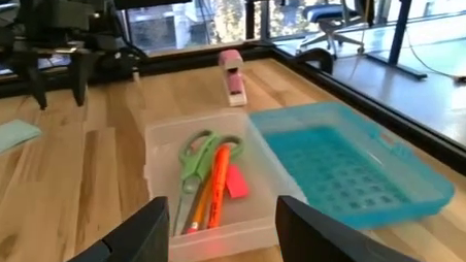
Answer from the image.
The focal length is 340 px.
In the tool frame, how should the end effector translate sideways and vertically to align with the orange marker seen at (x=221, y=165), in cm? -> Right 1.6 cm, down 8.3 cm.
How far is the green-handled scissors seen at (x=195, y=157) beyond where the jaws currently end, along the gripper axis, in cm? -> 26.7 cm.
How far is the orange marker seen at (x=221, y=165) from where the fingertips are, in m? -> 0.253 m.
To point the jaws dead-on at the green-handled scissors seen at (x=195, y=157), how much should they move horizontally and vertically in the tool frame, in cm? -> Left 1.1 cm, down 8.5 cm.
